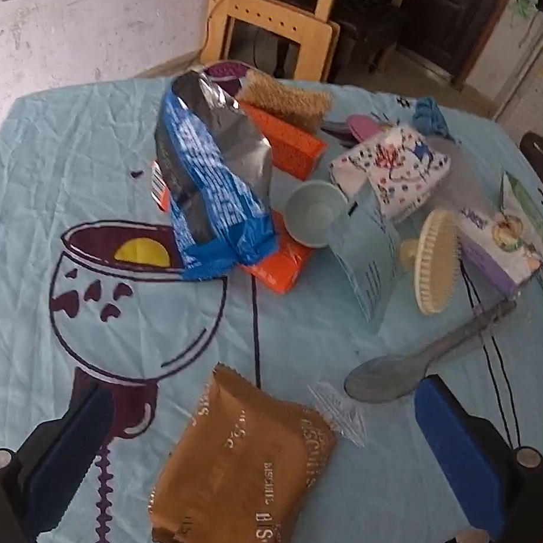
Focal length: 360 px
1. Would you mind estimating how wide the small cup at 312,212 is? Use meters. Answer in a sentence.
To fit around the small cup at 312,212, the fingers should spread 0.028 meters.
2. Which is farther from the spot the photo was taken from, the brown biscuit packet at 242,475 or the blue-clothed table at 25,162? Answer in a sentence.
Depth comparison of the brown biscuit packet at 242,475 and the blue-clothed table at 25,162: the farther is the blue-clothed table.
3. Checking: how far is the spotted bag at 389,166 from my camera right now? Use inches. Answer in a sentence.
From where the picture was taken, the spotted bag at 389,166 is about 9.0 inches away.
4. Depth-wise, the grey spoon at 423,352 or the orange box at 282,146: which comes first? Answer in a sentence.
Comparing the grey spoon at 423,352 with the orange box at 282,146, the nearer to the camera is the grey spoon.
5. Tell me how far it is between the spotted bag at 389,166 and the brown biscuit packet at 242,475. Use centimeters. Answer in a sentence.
The brown biscuit packet at 242,475 lies at a distance from the spotted bag at 389,166 of about 20.8 centimeters.
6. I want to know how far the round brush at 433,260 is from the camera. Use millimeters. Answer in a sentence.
The round brush at 433,260 appears at a camera distance of 191 millimeters.
